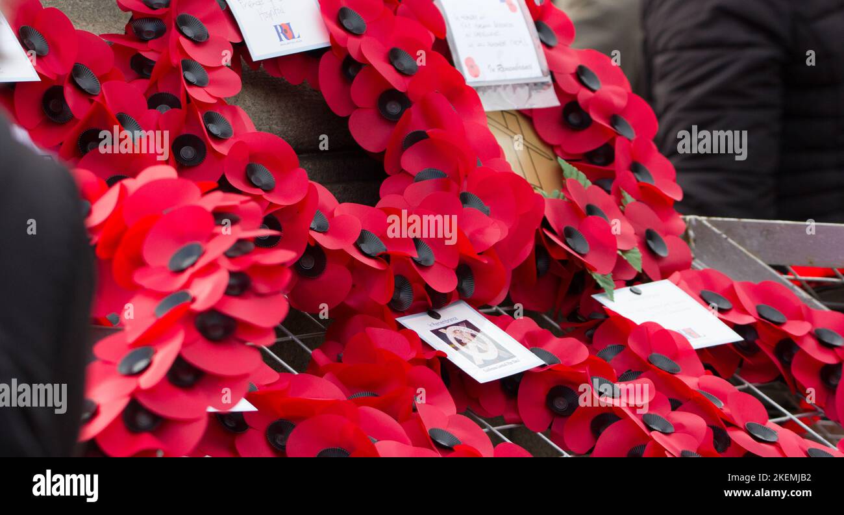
The real-world length of the paper poppy flower located at (148, 433) comes to approximately 2.8 inches.
Lengthwise, the handwritten note card located at (671, 312) comes in at around 6.2 inches.
The range from the camera to the paper poppy flower located at (148, 433) is 34.3 inches.
